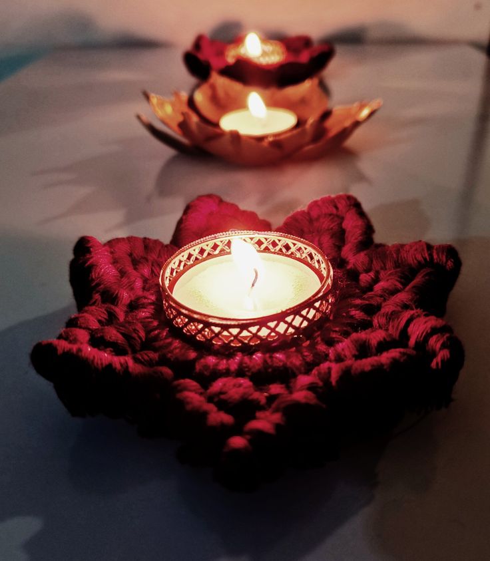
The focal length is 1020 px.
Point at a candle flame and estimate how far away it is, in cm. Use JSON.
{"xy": [246, 259], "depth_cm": 27.3}
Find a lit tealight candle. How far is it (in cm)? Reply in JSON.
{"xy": [245, 283], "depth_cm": 27.6}
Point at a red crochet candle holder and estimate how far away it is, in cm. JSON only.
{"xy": [261, 384], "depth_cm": 25.3}
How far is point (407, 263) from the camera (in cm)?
27.6
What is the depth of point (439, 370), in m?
0.245
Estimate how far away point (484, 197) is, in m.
0.370
